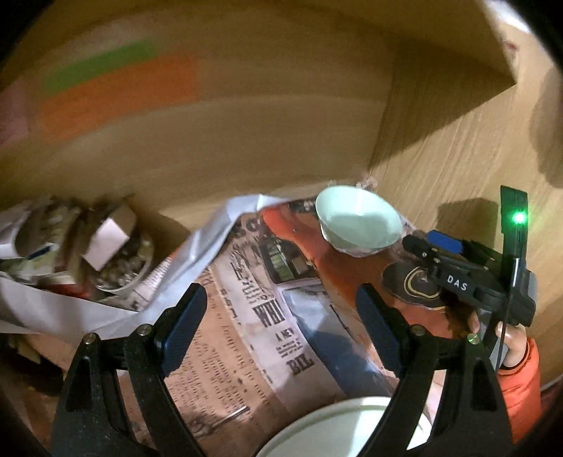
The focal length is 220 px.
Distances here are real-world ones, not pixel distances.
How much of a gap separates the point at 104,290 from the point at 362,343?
12.80 inches

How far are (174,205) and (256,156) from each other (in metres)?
0.139

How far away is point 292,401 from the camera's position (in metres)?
0.168

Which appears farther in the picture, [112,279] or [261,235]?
[261,235]

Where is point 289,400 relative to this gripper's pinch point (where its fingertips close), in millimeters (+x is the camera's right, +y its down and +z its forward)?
(8, 144, 38)

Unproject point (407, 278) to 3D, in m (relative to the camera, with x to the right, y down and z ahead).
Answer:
(0.197, 0.082, 0.290)

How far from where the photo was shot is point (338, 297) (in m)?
0.270

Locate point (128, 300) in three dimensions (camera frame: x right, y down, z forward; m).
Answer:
(-0.195, 0.095, 0.213)

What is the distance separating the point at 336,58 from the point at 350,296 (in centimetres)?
33.5

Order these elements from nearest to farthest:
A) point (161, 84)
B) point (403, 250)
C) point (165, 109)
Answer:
1. point (161, 84)
2. point (165, 109)
3. point (403, 250)

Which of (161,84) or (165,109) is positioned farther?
(165,109)

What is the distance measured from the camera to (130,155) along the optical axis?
0.211 m

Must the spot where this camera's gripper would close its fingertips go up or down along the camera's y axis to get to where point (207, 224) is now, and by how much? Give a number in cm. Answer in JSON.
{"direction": "up", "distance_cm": 3.7}

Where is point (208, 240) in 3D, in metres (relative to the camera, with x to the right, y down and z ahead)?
(-0.104, 0.019, 0.295)

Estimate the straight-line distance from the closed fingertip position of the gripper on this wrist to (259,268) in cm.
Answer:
16.8

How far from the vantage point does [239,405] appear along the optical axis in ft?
0.529

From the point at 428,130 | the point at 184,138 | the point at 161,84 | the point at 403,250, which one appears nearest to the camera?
the point at 161,84

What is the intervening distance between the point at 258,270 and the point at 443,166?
32.1cm

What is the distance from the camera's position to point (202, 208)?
317mm

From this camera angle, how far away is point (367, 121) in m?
0.331

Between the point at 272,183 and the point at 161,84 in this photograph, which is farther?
the point at 272,183

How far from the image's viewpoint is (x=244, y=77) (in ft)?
0.699

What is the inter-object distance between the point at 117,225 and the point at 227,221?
0.170m

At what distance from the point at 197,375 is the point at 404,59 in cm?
53.4

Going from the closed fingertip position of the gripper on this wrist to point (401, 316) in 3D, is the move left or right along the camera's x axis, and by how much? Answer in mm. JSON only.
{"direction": "right", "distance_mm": 52}

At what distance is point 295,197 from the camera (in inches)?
15.31

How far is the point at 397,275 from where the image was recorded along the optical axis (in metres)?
0.296
